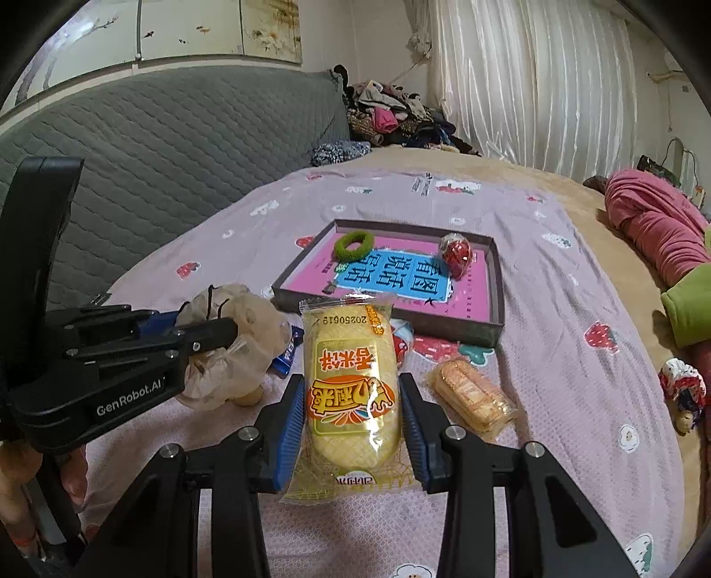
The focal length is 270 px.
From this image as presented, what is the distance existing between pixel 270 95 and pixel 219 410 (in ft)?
4.104

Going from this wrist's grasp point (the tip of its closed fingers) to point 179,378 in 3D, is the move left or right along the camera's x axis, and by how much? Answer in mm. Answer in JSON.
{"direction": "left", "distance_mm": 79}

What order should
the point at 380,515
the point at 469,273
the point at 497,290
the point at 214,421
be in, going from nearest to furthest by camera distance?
the point at 380,515 < the point at 214,421 < the point at 497,290 < the point at 469,273

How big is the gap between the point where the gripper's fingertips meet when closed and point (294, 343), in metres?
0.193

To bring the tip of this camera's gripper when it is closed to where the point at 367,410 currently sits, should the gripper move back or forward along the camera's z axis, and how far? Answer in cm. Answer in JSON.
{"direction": "back", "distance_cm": 3.0}

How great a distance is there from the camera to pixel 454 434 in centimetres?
7.2

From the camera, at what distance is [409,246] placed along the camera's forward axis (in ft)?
1.547

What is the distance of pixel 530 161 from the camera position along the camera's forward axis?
1827mm

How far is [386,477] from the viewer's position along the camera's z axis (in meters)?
0.086

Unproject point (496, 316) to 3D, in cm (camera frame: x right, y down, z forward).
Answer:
(18.1, 0.7, 31.3)

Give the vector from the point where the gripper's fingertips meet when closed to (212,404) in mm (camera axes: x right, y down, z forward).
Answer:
(-92, 24, 22)

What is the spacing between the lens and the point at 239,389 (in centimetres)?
15.7

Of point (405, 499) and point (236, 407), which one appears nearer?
point (405, 499)

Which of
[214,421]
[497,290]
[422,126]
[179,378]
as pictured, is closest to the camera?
[179,378]

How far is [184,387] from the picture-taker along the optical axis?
0.105 meters

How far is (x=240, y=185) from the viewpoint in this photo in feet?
2.794

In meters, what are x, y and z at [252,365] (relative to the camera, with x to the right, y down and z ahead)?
(-0.063, 0.034, 0.160)

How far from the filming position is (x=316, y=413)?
0.100 m

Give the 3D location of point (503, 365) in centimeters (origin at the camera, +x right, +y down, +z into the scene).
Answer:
(16.4, 6.0, 26.2)

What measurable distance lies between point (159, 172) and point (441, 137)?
1.821 m

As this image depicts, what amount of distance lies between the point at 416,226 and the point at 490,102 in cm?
228.0

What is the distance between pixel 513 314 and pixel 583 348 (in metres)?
0.113

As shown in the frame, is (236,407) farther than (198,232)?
No

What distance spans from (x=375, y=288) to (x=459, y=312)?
4.83 inches

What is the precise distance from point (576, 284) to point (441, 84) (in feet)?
8.071

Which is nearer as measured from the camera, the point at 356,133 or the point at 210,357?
the point at 210,357

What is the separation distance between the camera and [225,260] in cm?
48.1
